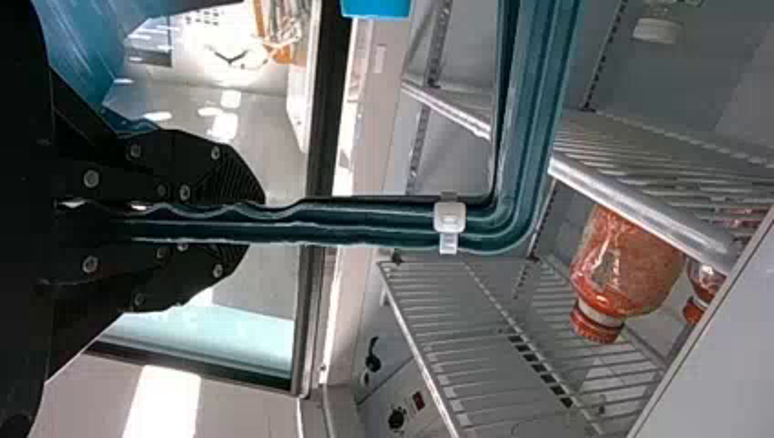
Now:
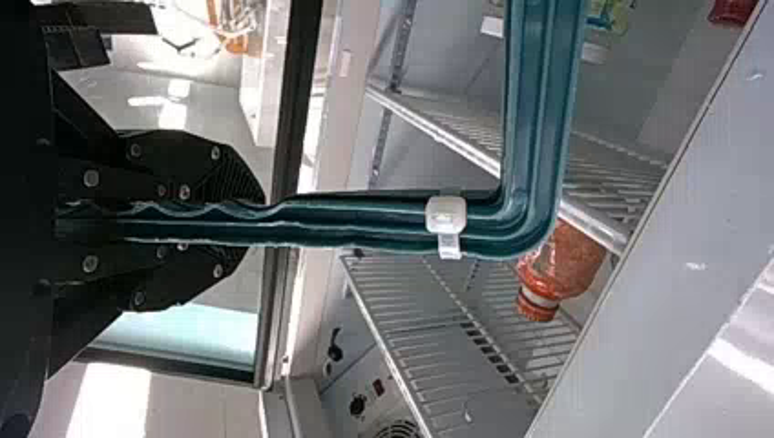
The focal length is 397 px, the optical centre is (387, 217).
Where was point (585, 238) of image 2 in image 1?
[661, 244]
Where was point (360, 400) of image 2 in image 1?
[399, 413]
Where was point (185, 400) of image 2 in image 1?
[230, 401]
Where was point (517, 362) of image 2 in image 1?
[572, 383]
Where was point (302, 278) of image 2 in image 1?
[338, 284]
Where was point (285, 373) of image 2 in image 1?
[322, 381]
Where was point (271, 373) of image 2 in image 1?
[308, 380]
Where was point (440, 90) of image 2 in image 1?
[483, 84]
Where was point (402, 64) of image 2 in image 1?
[440, 57]
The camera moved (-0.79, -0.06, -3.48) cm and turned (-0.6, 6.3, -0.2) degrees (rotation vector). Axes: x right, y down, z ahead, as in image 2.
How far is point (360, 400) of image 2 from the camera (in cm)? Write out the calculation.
Same point in image 1: (399, 413)
Lens distortion: small
With the camera's turn undone = (399, 413) rotated by (0.6, -6.3, 0.2) degrees = (355, 408)
Disparity in y = 408 - 400 = 8 px, too small to triangulate
Estimated depth ≈ 76.1 cm
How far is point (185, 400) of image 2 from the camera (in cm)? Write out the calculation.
Same point in image 1: (230, 401)
Lens distortion: small
With the camera's turn undone = (230, 401) rotated by (0.6, -6.3, 0.2) degrees = (177, 405)
Disparity in x = 177 - 185 = -8 px, too small to triangulate
Estimated depth ≈ 139.5 cm
